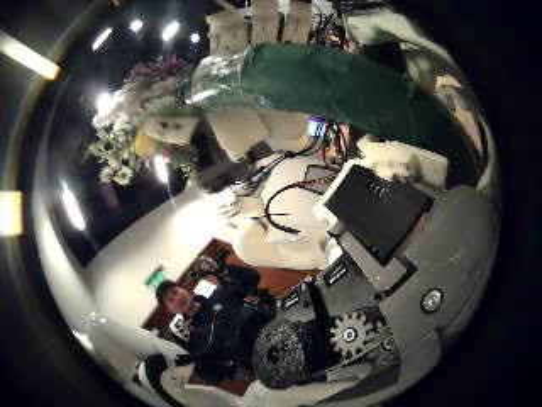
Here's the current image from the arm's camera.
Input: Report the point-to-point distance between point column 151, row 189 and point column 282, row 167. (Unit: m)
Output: 2.77 m
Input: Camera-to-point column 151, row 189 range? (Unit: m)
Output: 2.09 m
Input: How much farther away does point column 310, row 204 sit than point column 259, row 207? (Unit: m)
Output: 1.73 m
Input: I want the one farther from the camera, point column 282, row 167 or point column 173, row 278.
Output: point column 282, row 167
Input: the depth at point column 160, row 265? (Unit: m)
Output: 1.32 m
